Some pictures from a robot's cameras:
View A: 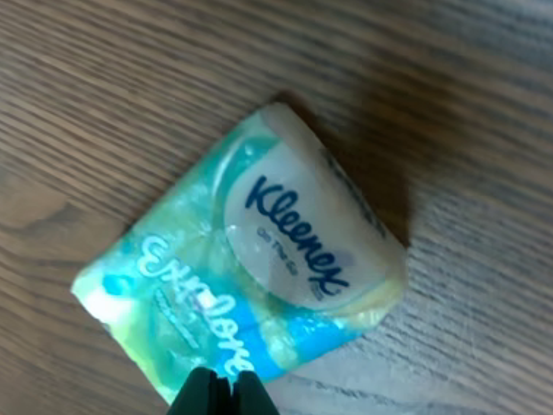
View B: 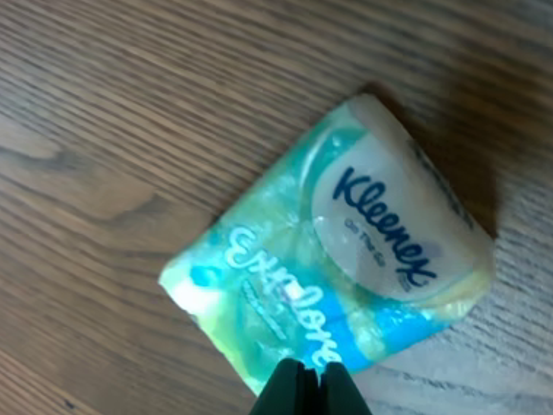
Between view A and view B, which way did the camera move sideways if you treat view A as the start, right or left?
left
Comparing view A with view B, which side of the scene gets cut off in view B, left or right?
right
